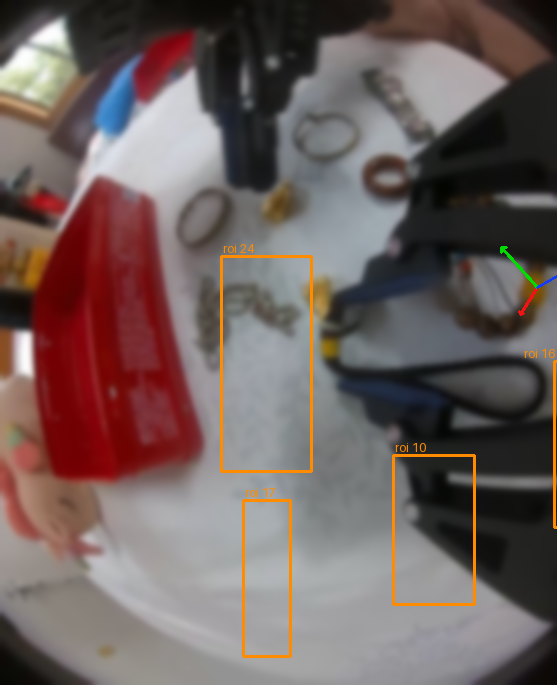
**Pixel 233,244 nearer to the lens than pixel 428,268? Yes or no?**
no

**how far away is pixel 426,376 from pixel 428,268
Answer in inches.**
2.4

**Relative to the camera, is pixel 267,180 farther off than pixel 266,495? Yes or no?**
no

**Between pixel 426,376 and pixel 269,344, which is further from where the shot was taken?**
pixel 269,344

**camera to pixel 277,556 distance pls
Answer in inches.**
5.3

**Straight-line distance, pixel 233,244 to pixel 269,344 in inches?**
2.8

